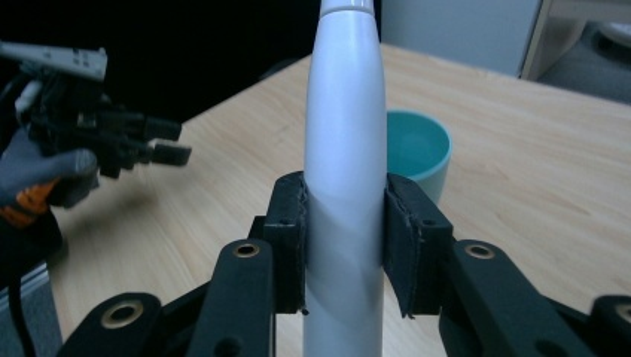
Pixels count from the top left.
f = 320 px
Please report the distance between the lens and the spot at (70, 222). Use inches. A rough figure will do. 15
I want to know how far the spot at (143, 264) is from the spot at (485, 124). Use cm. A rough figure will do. 42
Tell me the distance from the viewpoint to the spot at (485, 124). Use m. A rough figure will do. 0.40
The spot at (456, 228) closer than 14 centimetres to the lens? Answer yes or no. no
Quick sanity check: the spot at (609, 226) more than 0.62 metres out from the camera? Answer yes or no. no
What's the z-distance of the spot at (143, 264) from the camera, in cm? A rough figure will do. 33
